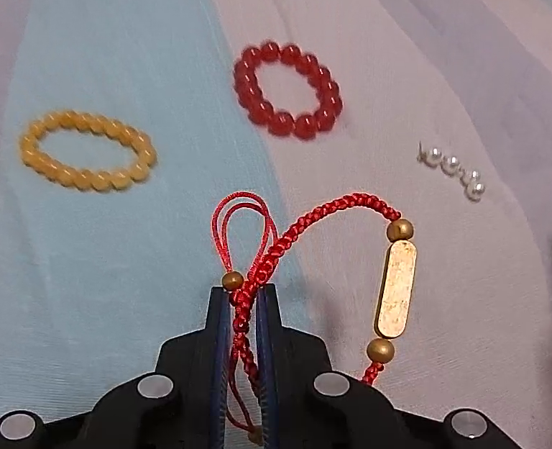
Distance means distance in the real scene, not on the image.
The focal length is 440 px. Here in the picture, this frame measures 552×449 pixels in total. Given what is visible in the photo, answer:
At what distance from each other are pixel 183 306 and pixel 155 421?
0.395 ft

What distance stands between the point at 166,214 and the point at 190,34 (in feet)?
0.494

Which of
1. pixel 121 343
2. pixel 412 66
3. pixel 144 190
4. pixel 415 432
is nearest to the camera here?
pixel 415 432

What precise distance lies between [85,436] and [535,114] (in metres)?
0.366

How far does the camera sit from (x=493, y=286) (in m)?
0.222

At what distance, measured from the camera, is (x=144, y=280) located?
7.54 inches

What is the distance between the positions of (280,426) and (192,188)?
162 millimetres

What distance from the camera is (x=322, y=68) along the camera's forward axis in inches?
10.80

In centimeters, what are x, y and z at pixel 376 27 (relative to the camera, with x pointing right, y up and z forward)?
(8.4, 15.8, 32.7)

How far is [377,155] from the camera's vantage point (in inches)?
9.90

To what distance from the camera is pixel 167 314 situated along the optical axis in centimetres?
18.6

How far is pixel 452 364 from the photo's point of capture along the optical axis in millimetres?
196

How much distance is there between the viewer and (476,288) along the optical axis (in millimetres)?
219

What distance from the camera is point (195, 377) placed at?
0.083 meters

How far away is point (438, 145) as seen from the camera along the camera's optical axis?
0.266 meters

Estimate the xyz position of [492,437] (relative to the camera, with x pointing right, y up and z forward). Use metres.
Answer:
(0.037, -0.036, 0.062)

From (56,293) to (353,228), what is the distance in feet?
0.484

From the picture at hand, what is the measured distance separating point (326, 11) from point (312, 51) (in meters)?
0.063

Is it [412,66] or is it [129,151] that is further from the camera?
[412,66]

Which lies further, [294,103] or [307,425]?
[294,103]

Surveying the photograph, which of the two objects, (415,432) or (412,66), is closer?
(415,432)

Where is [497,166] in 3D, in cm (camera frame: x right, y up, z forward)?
(14.8, 3.6, 26.7)

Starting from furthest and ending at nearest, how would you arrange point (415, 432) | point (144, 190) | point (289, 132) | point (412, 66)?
point (412, 66) → point (289, 132) → point (144, 190) → point (415, 432)
